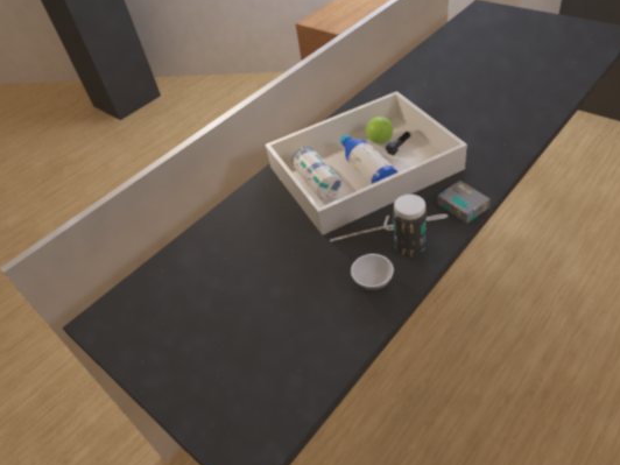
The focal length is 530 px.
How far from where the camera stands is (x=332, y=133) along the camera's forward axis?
4.653 feet

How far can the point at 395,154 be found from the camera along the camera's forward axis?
4.483 ft

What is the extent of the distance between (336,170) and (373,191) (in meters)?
0.189

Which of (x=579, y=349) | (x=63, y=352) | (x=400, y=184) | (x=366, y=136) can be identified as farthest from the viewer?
(x=63, y=352)

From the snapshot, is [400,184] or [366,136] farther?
[366,136]

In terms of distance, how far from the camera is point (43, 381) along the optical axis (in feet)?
6.996

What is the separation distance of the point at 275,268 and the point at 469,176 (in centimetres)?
52.4

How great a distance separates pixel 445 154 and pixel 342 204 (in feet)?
0.922

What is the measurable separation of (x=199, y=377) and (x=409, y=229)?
0.498 metres

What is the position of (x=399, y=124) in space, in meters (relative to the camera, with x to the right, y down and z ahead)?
(0.249, -0.302, 1.456)

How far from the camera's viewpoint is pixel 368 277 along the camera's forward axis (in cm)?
109.6

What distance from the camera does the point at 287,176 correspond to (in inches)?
50.40

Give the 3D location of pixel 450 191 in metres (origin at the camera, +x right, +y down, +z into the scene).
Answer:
(0.324, -0.094, 1.206)

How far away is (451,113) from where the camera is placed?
4.796 feet

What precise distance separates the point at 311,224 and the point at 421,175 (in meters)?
0.283

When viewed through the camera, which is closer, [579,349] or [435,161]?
[435,161]

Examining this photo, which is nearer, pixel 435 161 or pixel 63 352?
pixel 435 161

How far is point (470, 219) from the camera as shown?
1.168m

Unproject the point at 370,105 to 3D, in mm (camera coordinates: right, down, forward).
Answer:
(163, -345, 1417)

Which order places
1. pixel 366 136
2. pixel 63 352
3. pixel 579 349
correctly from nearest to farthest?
pixel 366 136 → pixel 579 349 → pixel 63 352

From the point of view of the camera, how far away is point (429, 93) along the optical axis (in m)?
1.545

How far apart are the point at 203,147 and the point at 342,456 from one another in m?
1.109

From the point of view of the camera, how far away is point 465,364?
6.325 feet
